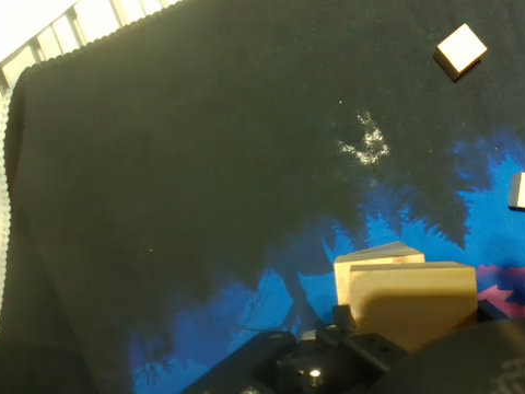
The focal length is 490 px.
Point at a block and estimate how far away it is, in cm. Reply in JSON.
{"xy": [459, 50], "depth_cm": 42.5}
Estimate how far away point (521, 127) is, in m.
0.449
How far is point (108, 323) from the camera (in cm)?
47.2
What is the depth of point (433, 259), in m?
0.453
